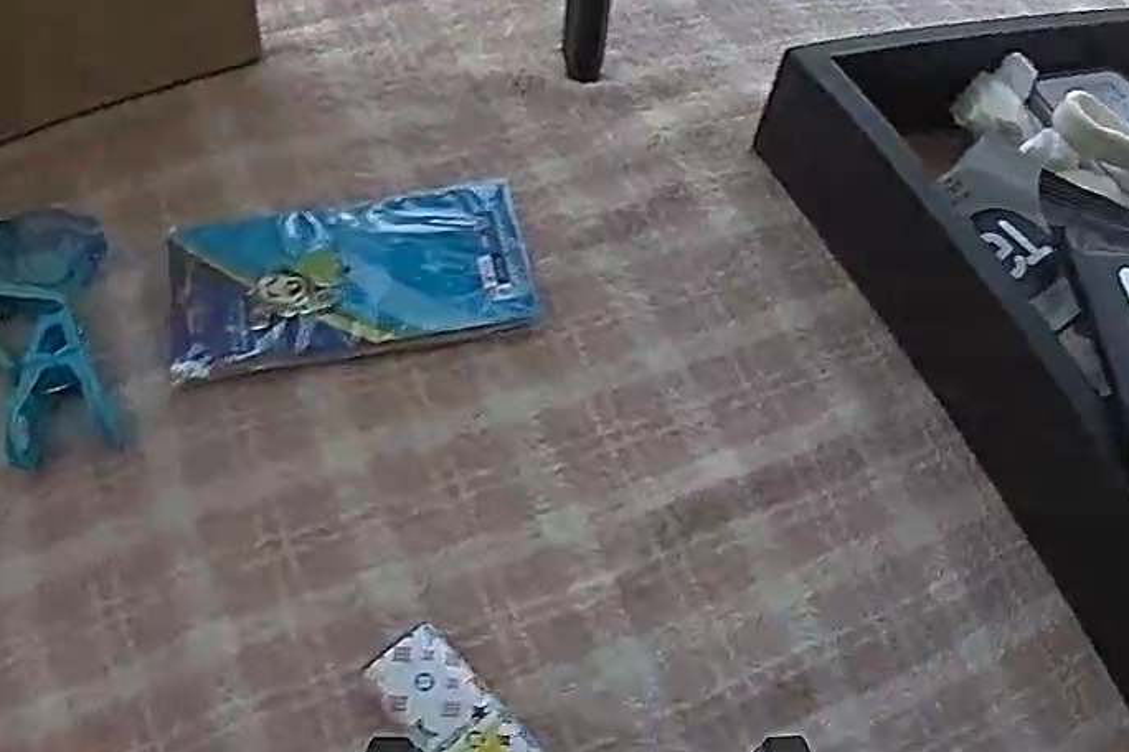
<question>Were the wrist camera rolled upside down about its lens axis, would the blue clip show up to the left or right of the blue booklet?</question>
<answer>Right.</answer>
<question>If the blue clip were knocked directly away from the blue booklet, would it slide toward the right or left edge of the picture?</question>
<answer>Left.</answer>
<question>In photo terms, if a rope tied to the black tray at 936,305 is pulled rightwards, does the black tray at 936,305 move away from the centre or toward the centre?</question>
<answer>Away from the centre.</answer>
